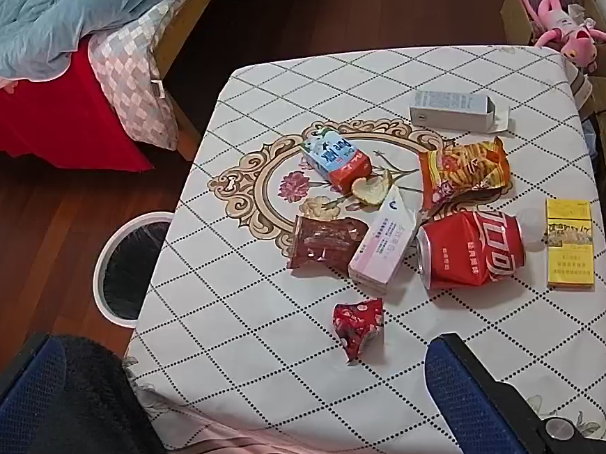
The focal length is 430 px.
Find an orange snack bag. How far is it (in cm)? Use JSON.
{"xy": [462, 167], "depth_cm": 46.3}
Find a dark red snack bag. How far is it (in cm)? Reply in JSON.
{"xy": [324, 242], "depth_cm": 47.9}
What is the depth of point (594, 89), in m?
0.663
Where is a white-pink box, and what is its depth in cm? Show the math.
Position in the image: (379, 253)
Edges: (368, 229), (406, 249)
Apparent span = sqrt((406 - 368)^2 + (249 - 229)^2) = 43 px
Physical span: about 4.6 cm
Depth = focal length * physical span / apparent span = 430 * 4.6 / 43 = 46.0 cm
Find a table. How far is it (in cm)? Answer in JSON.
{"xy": [249, 298], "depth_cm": 50.5}
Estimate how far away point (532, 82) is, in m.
0.488
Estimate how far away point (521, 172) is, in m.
0.438
